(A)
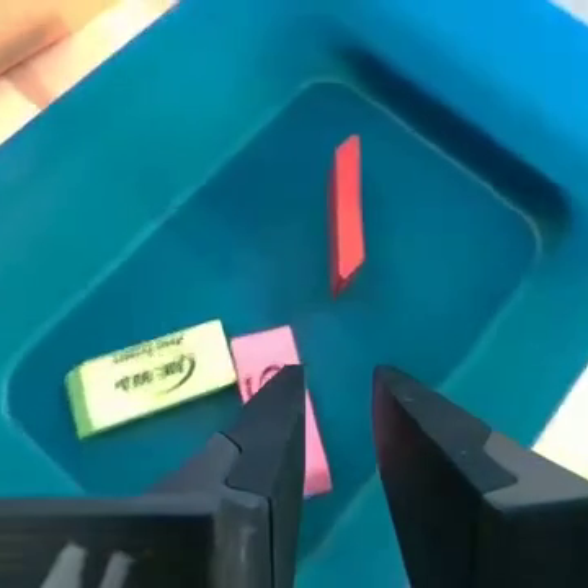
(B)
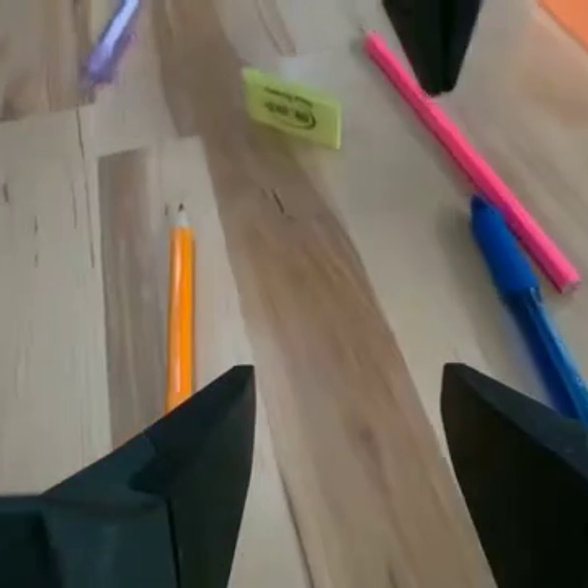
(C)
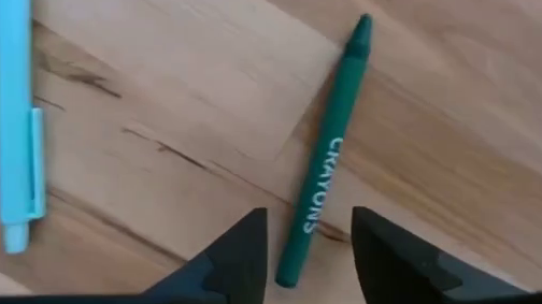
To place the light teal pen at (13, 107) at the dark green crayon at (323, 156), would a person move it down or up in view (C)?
Down

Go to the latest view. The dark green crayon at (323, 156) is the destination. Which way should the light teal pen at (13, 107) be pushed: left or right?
Right

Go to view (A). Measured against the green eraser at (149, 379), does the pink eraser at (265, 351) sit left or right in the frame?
Right

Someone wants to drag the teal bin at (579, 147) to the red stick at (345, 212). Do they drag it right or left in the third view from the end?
Left

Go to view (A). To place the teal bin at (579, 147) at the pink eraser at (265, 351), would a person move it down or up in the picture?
Down

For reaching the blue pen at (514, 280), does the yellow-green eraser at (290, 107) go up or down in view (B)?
Down

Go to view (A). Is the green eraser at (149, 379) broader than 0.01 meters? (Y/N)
Y

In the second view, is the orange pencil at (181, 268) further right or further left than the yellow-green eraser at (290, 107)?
Left

